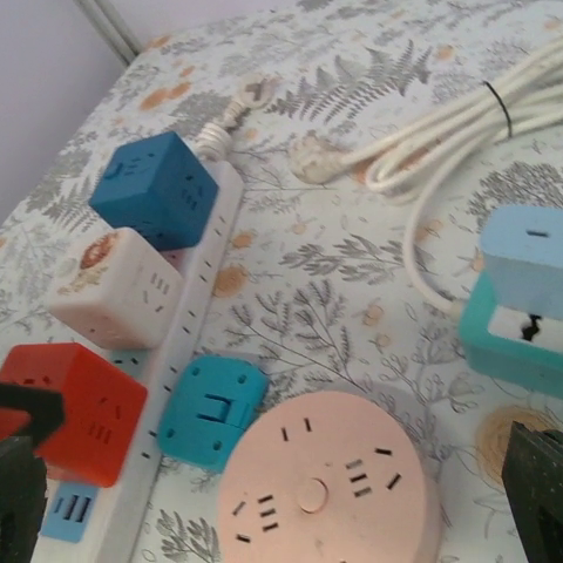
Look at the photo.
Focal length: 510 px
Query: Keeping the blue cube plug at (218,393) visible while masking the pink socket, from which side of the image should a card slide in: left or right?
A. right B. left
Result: A
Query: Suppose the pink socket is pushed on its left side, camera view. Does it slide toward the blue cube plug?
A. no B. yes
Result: A
